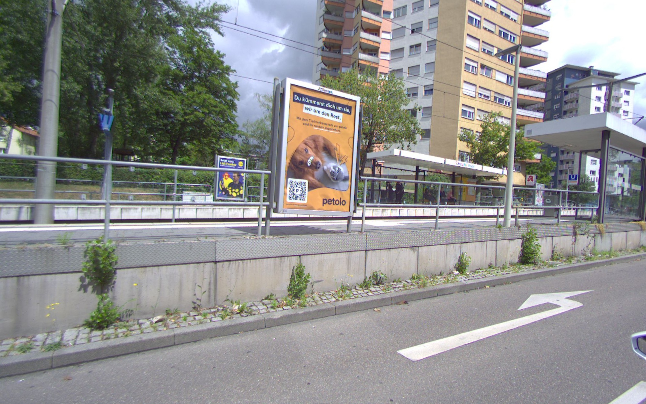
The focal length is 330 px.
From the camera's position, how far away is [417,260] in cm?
609

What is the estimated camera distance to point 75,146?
79.0 ft

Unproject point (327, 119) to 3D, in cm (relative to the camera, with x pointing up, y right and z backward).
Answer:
(126, 3, -510)

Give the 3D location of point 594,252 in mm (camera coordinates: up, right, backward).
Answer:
(-1308, 7646, -9409)

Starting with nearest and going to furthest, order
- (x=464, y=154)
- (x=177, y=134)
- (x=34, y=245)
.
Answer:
1. (x=34, y=245)
2. (x=177, y=134)
3. (x=464, y=154)

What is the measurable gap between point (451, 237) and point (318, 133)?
343 centimetres

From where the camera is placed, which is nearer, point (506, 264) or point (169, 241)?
point (169, 241)

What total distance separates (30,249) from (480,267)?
7.23m

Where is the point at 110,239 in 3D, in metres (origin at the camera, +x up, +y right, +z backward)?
(-0.39, -2.49, -3.83)

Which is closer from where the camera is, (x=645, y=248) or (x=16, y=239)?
(x=16, y=239)

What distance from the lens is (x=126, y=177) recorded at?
82.3ft

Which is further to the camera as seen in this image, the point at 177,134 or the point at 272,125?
the point at 177,134

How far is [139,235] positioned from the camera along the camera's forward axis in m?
4.31

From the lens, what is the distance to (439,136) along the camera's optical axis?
41.7 metres

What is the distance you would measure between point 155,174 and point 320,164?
25.0 m

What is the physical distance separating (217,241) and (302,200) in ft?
4.46

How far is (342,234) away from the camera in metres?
5.23

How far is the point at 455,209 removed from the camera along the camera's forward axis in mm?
20126

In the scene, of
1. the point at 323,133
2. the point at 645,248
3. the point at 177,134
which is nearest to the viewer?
the point at 323,133

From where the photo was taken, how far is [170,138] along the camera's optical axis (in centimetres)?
3027

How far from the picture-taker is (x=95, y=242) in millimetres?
3507

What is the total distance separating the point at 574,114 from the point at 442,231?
702cm

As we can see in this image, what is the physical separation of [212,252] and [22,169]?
25.8m
